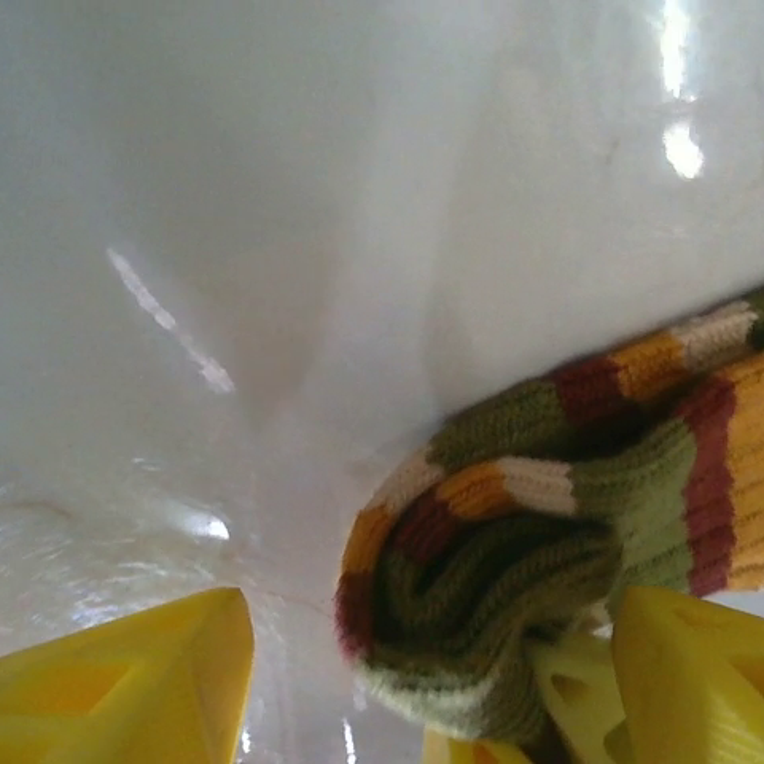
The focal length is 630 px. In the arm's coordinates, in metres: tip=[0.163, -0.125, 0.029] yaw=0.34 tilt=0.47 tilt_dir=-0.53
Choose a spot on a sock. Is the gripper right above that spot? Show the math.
Sock: at (740, 449)
Spot straight below the gripper: (428, 614)
Gap right in the image ≈ 0.053 m
Gap up in the image ≈ 0.013 m
Image right, in the arm's axes = (cos(yaw), sin(yaw)) = (cos(0.34), sin(0.34)) = (0.943, 0.333)
Image up, in the arm's axes = (-sin(yaw), cos(yaw)) = (-0.333, 0.943)
Move = gap right × image right + gap up × image up = 0.053 × (0.943, 0.333) + 0.013 × (-0.333, 0.943) = (0.046, 0.030) m
Target = tip + move = (0.163, -0.125) + (0.046, 0.030) = (0.209, -0.095) m
Distance to move = √(0.046² + 0.030²) = 0.055 m
Lined up (within 0.02 m)? 0.055 ≥ 0.02, so no
